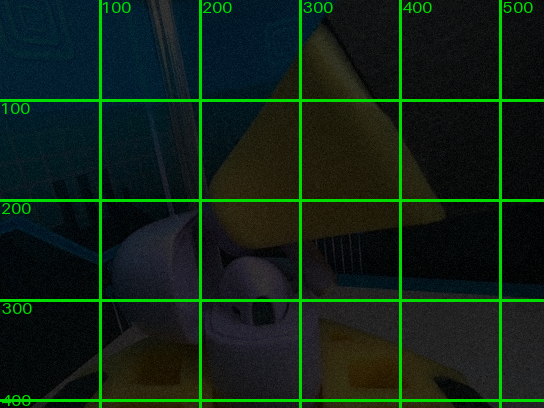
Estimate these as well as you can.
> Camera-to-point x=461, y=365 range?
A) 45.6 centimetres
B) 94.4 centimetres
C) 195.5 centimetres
A)
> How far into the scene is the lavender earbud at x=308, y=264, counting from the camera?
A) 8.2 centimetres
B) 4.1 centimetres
A)
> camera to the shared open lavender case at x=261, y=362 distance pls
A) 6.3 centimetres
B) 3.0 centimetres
A)
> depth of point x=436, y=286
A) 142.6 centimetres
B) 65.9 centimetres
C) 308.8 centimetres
B)
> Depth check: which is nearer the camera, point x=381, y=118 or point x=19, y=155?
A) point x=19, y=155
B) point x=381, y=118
B)
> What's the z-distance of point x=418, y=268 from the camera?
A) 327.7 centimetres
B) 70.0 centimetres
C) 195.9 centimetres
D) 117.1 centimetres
B)
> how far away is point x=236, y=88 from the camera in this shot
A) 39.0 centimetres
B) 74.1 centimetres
B)
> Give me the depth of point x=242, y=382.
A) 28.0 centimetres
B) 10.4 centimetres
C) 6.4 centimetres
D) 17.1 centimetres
C)
